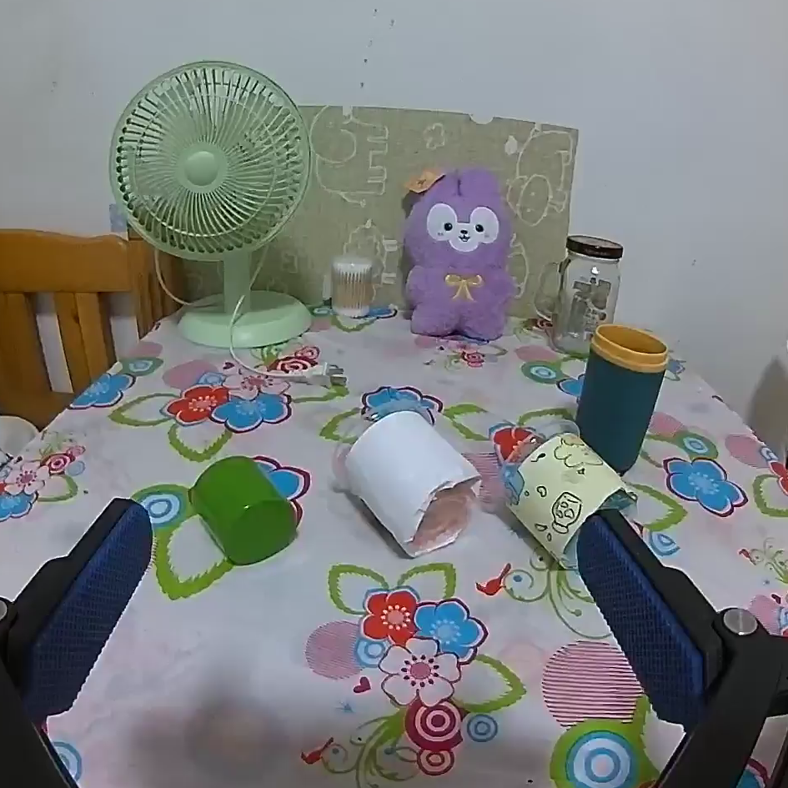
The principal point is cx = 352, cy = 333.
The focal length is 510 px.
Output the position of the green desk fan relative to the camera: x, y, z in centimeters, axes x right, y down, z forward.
(-15.0, -20.7, 46.6)
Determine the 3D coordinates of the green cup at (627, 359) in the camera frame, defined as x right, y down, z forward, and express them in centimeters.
(19.8, 0.1, 34.6)
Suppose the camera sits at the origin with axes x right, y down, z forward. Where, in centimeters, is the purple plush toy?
(12.3, -15.6, 61.6)
